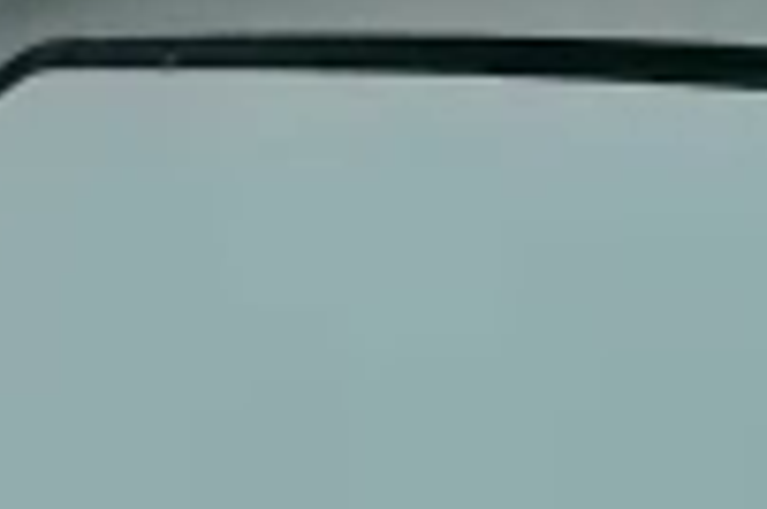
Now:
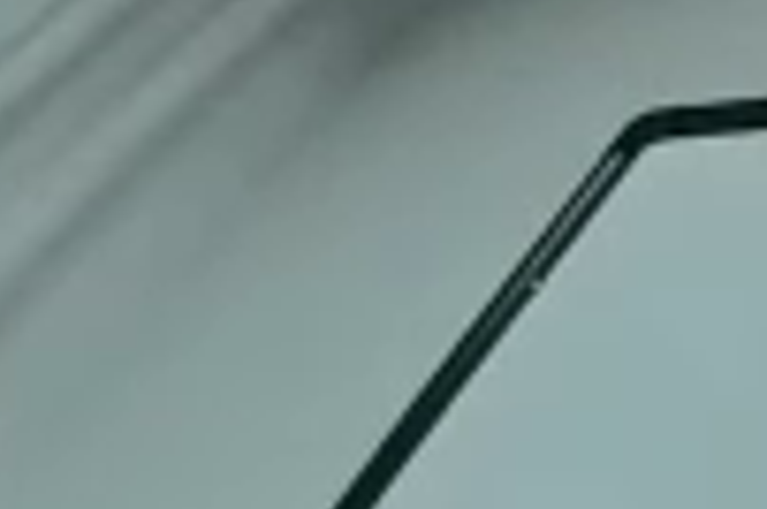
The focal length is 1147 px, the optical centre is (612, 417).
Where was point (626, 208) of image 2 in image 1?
out of view
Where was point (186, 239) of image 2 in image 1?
out of view
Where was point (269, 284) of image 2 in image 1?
out of view
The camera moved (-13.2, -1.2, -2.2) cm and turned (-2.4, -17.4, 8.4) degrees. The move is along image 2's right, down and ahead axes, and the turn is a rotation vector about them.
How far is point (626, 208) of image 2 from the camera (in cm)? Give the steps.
Same point in image 1: out of view, so can't triangulate
Depth ≈ 46.5 cm
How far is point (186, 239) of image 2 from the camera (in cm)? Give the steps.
Same point in image 1: out of view, so can't triangulate
Depth ≈ 195.4 cm
